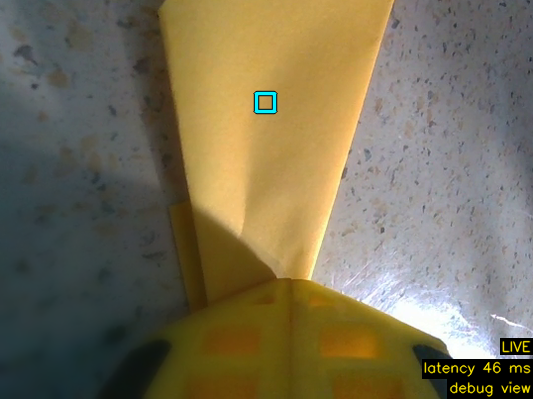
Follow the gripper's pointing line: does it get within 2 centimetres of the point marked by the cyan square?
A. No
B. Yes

A

